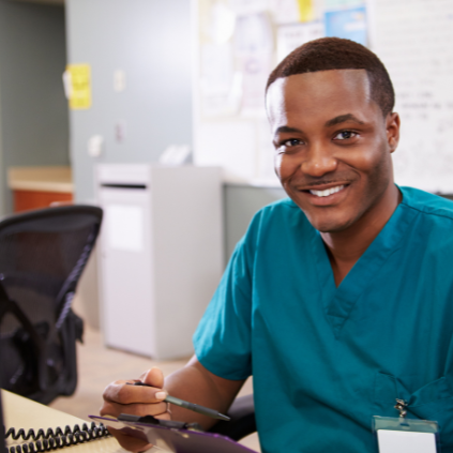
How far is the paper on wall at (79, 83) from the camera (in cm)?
423.8
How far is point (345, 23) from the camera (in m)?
2.809
